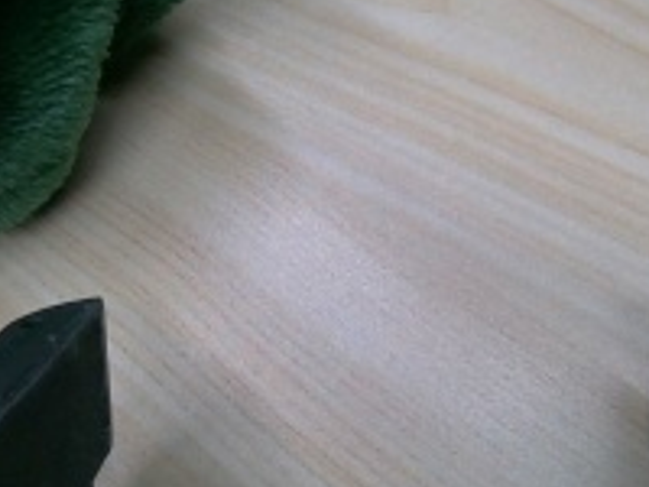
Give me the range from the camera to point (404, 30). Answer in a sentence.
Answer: From the viewpoint of this photo, point (404, 30) is 151 millimeters away.
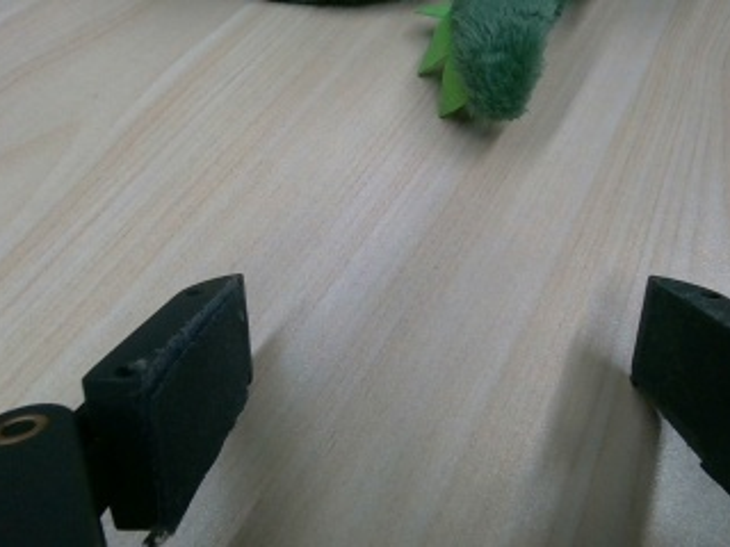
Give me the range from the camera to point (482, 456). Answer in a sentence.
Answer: From the viewpoint of this photo, point (482, 456) is 95 millimeters away.
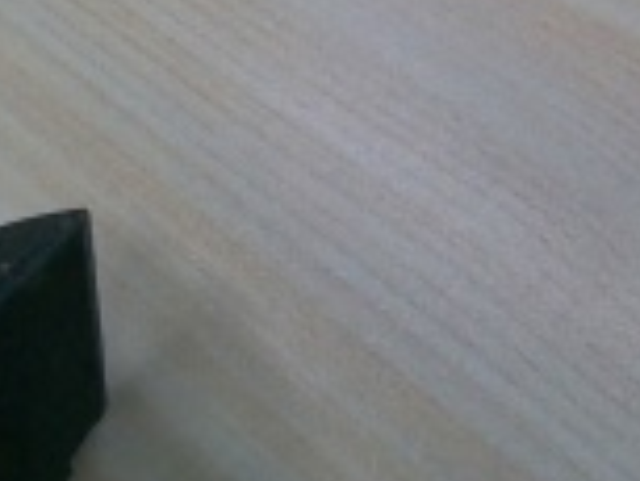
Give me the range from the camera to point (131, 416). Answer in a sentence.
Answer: From the viewpoint of this photo, point (131, 416) is 103 millimeters away.
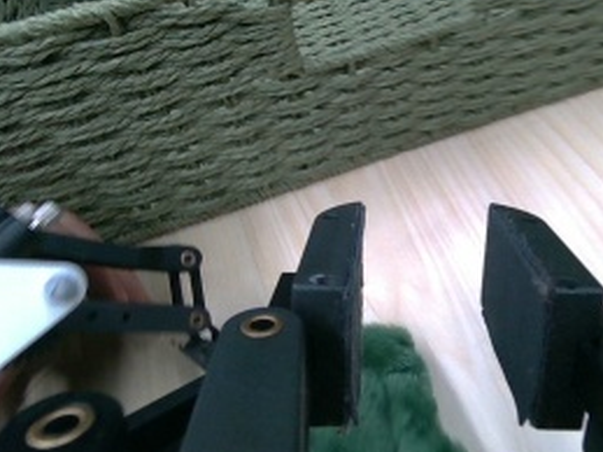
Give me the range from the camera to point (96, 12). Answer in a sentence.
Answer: From the viewpoint of this photo, point (96, 12) is 180 millimeters away.
